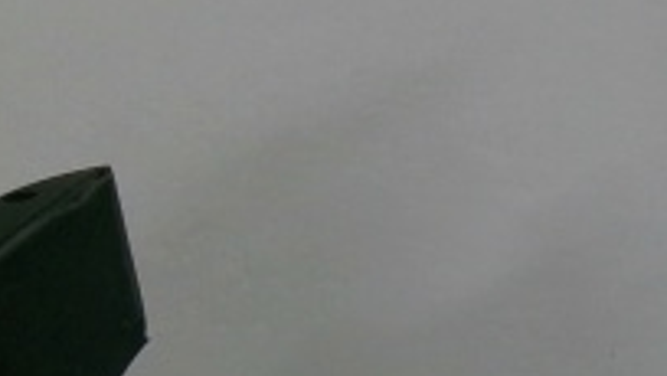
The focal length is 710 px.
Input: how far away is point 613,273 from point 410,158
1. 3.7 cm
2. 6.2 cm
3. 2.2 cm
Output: 2.
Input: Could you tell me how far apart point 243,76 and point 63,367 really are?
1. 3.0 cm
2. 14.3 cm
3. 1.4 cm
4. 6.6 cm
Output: 2.
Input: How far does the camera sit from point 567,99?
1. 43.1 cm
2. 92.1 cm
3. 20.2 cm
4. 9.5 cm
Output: 3.
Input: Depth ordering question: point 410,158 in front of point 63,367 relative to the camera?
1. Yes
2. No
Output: 2.
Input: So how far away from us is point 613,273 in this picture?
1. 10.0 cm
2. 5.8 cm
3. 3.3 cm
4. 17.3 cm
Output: 4.
